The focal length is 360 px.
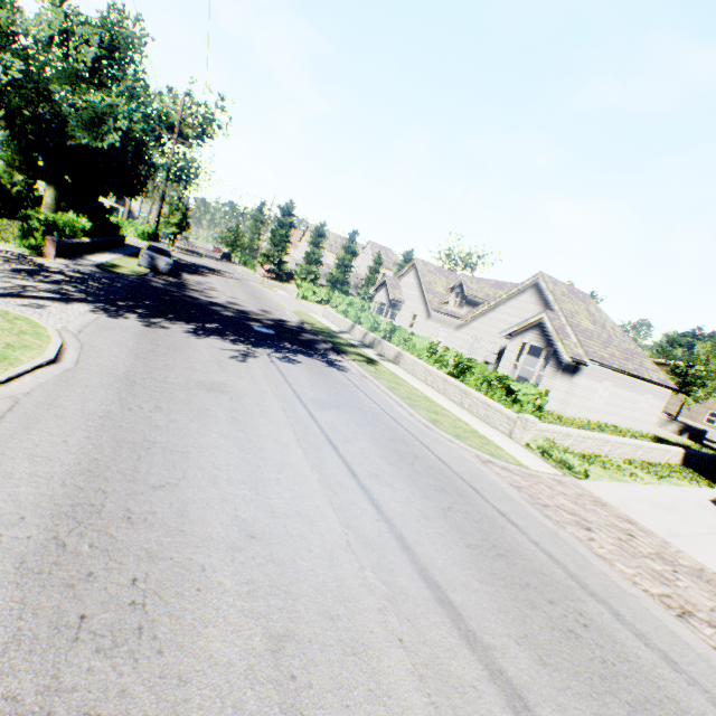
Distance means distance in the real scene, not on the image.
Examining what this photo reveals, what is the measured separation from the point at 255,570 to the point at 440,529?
301 centimetres

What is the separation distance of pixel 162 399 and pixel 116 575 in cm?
402

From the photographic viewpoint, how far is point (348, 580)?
4082 mm

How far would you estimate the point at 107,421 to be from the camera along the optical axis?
18.2 feet

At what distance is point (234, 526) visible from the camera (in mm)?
4301

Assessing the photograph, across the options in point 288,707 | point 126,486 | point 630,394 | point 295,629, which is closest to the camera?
point 288,707

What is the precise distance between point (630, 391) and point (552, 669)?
2426 centimetres

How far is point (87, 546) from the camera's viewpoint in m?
3.44

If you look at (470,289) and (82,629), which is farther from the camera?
(470,289)

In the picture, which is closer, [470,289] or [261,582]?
[261,582]

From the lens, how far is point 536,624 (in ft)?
14.2

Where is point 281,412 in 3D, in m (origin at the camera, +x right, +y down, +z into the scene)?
(-1.72, 1.22, 8.04)

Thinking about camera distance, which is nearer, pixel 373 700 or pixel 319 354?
pixel 373 700

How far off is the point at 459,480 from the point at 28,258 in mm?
18799

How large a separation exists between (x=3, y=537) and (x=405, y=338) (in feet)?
56.4

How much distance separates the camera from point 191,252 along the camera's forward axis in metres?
61.2

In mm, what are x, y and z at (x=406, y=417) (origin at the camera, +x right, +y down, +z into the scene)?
(1452, 1786, 10680)

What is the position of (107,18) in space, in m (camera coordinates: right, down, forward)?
(-15.15, -20.57, 21.69)

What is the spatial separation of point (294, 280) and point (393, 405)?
53.9 m

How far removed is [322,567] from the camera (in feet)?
13.6

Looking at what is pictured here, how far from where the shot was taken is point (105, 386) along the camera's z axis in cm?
658

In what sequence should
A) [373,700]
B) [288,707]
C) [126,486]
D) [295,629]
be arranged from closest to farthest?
[288,707] → [373,700] → [295,629] → [126,486]

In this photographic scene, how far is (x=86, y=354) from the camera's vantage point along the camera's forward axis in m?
7.72
